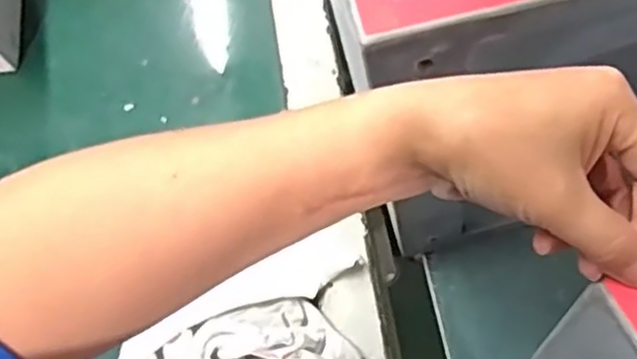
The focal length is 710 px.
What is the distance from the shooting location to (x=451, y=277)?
57.6cm

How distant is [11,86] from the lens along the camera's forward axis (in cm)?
70.7

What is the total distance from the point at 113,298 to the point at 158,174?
0.145 ft

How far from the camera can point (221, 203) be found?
0.815ft

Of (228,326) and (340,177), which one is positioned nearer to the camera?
(340,177)

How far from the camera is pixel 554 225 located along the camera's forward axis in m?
0.229

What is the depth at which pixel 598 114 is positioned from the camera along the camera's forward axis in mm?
226

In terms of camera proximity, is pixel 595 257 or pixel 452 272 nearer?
pixel 595 257

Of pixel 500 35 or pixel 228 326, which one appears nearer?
pixel 500 35

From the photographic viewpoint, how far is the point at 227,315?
53.3cm

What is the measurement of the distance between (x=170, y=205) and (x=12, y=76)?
521mm

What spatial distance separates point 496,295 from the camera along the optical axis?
55.3 centimetres

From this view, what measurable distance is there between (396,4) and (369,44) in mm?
22

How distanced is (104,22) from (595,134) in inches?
23.00

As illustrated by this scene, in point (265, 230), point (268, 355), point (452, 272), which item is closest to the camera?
point (265, 230)

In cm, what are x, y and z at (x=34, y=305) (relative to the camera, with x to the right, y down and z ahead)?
(-8.5, 4.0, 24.1)

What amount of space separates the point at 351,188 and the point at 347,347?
30.5 centimetres

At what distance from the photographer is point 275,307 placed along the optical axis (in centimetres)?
54.4

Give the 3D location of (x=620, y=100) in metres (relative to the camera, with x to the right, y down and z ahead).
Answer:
(0.101, -0.027, 0.227)

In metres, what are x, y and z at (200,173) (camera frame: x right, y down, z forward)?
(-0.037, -0.001, 0.249)

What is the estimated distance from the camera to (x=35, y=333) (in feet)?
0.821

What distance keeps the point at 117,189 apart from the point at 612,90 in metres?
0.166

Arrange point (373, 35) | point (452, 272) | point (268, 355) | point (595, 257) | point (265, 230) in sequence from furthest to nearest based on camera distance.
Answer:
point (452, 272) → point (268, 355) → point (373, 35) → point (265, 230) → point (595, 257)
